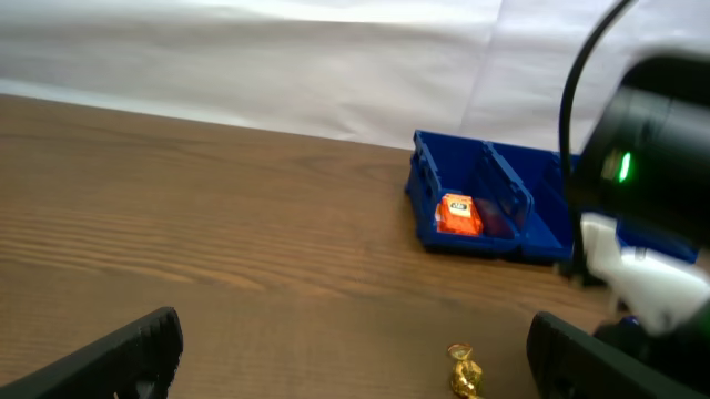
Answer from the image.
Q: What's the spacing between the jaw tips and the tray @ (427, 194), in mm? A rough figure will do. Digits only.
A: 344
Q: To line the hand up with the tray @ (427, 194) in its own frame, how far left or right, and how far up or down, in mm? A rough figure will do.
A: 85 to the right and 107 down
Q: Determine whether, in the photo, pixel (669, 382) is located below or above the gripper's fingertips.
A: below
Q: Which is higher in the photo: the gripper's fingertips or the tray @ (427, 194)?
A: the tray @ (427, 194)
